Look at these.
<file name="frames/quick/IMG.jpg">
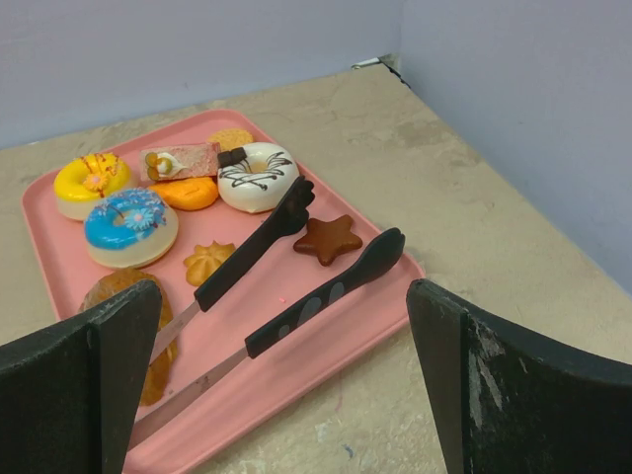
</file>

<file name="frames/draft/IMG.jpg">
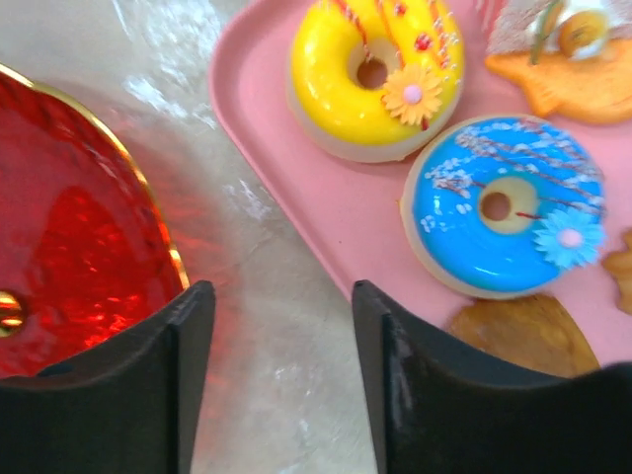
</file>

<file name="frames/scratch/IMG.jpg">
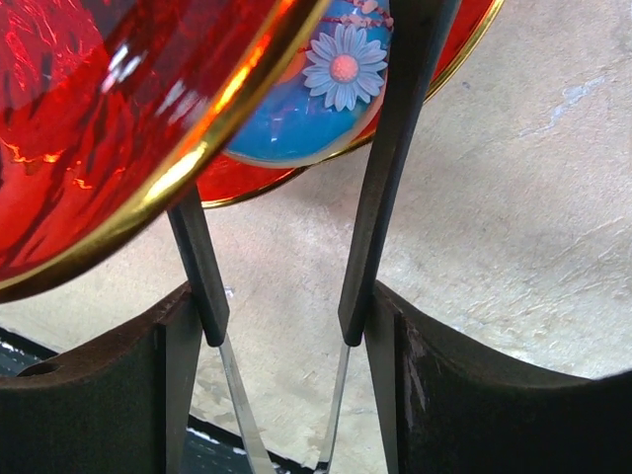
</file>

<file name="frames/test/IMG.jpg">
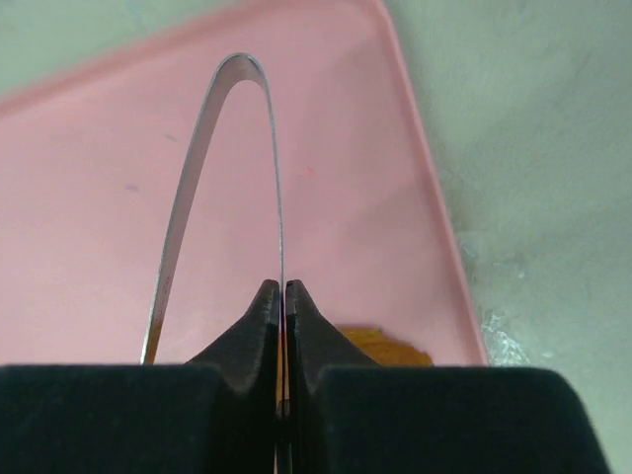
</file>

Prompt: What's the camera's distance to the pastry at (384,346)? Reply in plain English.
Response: I'd estimate 0.20 metres.

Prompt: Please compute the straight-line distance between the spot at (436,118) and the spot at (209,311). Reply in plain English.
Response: roughly 0.14 metres

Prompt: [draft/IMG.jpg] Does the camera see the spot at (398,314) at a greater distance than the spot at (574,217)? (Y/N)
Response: N.

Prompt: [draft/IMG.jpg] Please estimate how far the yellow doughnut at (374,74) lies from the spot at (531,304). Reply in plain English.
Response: I get 0.11 metres.

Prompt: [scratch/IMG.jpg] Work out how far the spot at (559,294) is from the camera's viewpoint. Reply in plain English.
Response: Maybe 0.19 metres.

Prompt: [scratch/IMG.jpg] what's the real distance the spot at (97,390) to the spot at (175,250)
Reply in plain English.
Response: Approximately 0.15 metres.

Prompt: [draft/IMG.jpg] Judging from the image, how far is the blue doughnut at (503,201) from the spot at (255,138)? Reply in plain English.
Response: About 0.11 metres.

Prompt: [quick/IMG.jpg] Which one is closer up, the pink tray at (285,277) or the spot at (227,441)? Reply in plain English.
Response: The spot at (227,441) is the nearer one.

